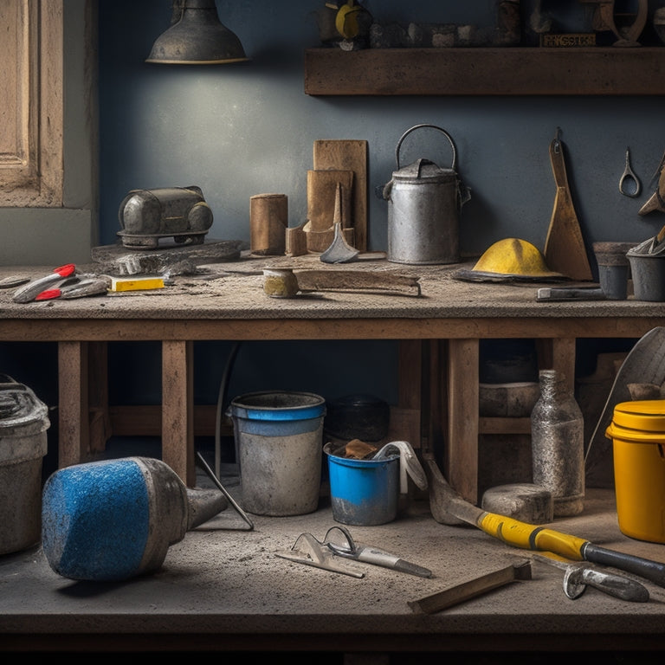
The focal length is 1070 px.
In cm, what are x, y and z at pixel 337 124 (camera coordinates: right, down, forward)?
(2, -94, 482)

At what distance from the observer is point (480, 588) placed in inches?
120

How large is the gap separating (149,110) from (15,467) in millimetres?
2060

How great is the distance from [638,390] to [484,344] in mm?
1257

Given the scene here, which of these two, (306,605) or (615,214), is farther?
(615,214)

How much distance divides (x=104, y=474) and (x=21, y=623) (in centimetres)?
46

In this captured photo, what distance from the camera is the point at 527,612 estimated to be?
291 centimetres

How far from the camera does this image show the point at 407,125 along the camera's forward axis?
15.8 feet

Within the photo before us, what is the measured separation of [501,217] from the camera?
15.9ft

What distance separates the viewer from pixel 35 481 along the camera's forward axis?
344 centimetres

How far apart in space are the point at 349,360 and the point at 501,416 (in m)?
1.08

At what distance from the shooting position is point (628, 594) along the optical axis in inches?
118

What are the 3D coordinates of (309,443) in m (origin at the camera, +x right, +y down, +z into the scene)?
(-0.08, 0.40, 3.82)

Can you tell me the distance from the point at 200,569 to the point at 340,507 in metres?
0.66

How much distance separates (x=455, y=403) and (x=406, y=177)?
1158 millimetres

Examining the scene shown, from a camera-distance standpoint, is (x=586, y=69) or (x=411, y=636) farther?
(x=586, y=69)

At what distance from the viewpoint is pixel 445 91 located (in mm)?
4691

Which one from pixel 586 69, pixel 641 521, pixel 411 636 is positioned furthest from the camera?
pixel 586 69

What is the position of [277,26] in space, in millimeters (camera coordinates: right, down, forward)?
(-245, -1364, 4773)

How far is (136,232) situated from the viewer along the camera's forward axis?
4.33 metres

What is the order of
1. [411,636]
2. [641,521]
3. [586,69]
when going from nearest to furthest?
[411,636] → [641,521] → [586,69]

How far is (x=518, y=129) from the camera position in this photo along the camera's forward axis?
480cm

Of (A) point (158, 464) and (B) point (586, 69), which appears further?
(B) point (586, 69)
